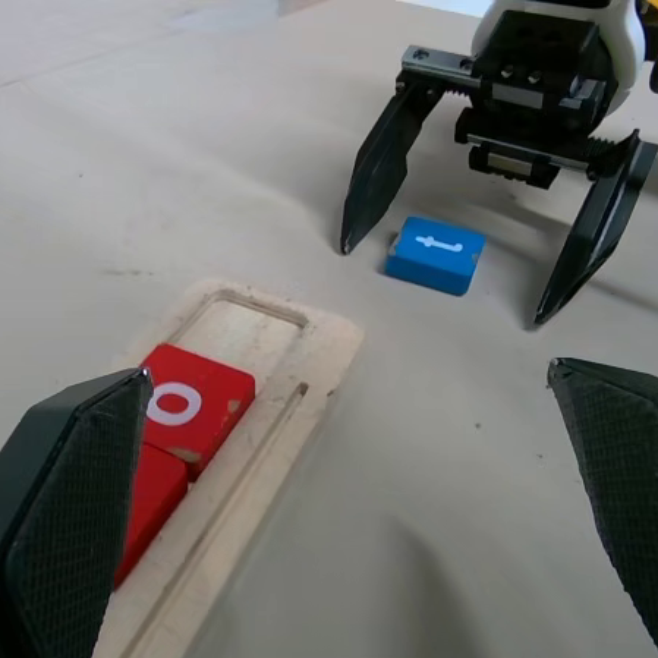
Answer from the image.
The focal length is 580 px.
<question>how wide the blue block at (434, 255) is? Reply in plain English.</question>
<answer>The blue block at (434, 255) has a width of 3.1 centimeters.</answer>
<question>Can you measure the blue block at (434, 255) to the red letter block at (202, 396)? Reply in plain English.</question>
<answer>The vector from the blue block at (434, 255) to the red letter block at (202, 396) has a length of 10.5 centimeters.</answer>
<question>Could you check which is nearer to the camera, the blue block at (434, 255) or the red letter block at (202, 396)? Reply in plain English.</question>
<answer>Comparing the blue block at (434, 255) with the red letter block at (202, 396), the nearer to the camera is the red letter block.</answer>
